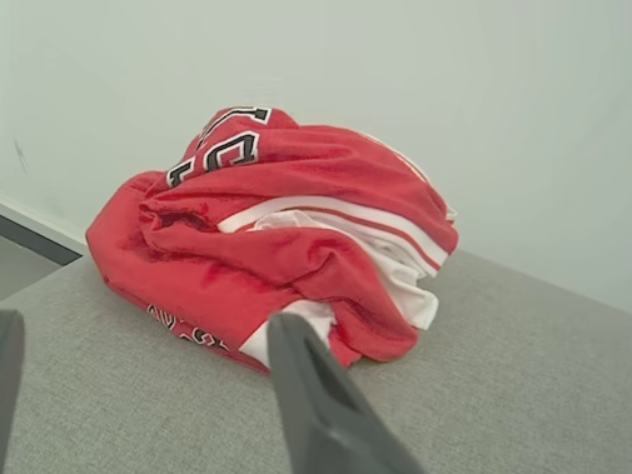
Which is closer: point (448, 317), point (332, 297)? point (332, 297)
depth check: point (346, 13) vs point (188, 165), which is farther point (346, 13)
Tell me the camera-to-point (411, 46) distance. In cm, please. roughly 77.1cm
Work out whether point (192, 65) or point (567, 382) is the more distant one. point (192, 65)
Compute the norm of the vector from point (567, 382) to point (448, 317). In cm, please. roughly 7.9cm
